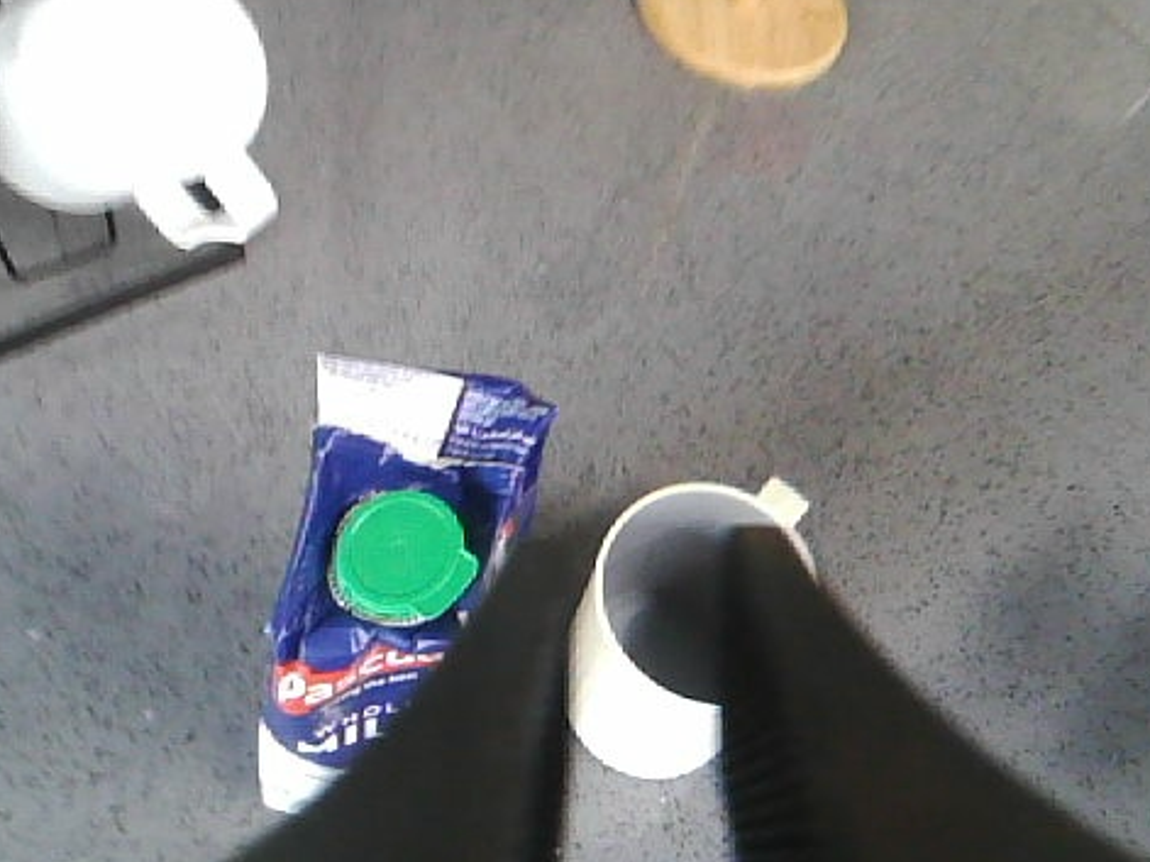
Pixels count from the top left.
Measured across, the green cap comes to 1.4 inches.
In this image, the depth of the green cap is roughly 11.9 inches.
